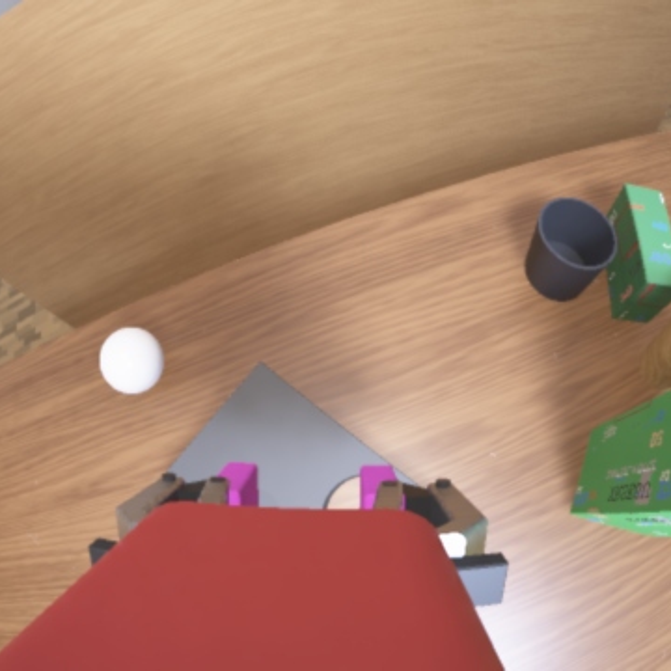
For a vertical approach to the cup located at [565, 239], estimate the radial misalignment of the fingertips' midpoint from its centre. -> 189 millimetres
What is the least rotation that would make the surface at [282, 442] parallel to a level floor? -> 0 deg
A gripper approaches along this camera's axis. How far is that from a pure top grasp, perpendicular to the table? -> 23 deg
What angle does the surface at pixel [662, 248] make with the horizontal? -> 0 deg
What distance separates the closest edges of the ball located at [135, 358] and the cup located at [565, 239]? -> 225 millimetres
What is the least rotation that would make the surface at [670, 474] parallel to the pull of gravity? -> 0 deg
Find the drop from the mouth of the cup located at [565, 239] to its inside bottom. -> 41 millimetres
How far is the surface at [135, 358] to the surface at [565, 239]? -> 272 millimetres
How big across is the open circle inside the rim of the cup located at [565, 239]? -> 46 millimetres
